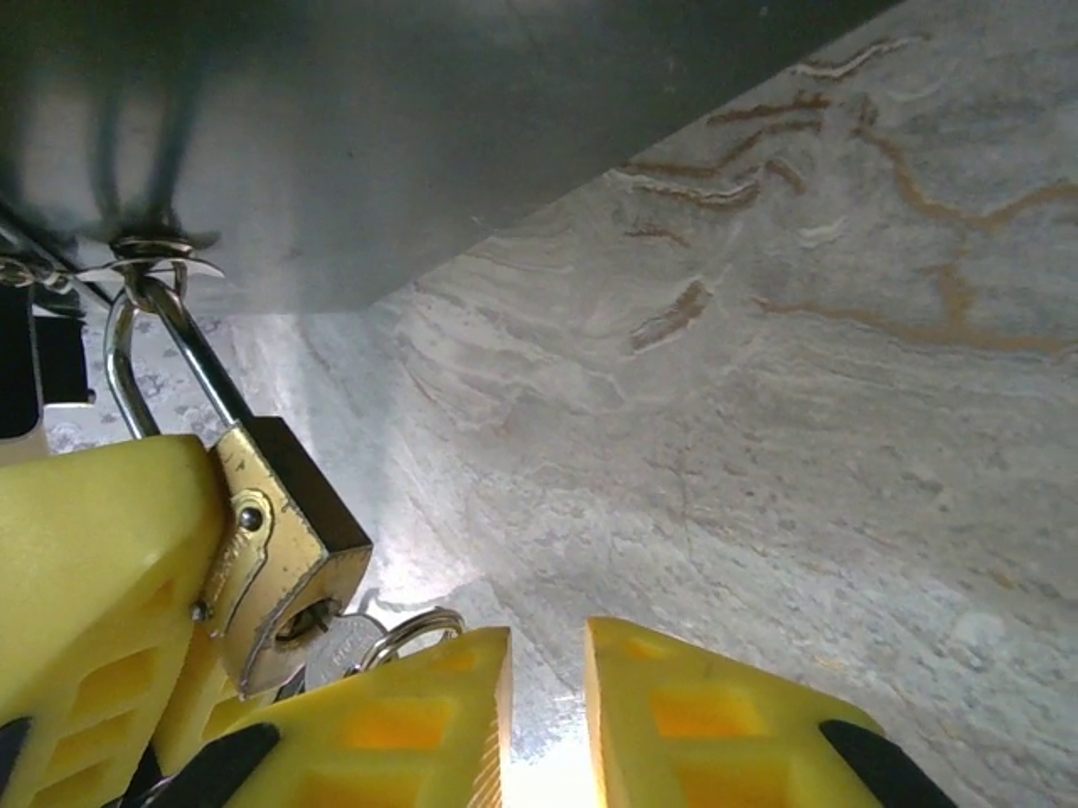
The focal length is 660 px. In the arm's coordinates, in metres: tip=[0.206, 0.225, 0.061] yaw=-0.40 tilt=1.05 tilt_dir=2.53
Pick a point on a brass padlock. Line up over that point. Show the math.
Brass padlock: at (278, 539)
Spot straight below the gripper: (773, 566)
Error right in the picture ≈ -0.013 m
Error up in the picture ≈ 0.021 m
Picture right, in the arm's axes = (cos(yaw), sin(yaw)) = (cos(-0.40), sin(-0.40)) = (0.921, -0.389)
Picture up, in the arm's axes = (-sin(yaw), cos(yaw)) = (0.389, 0.921)
Move = error right * picture right + error up * picture up = -0.013 * (0.921, -0.389) + 0.021 * (0.389, 0.921) = (-0.004, 0.024) m
Goal = tip + move = (0.206, 0.225) + (-0.004, 0.024) = (0.202, 0.249) m
Length of the move = sqrt((-0.004)^2 + 0.024^2) = 0.024 m
Lined up before moving (within 0.02 m)? 0.024 >= 0.02, so no
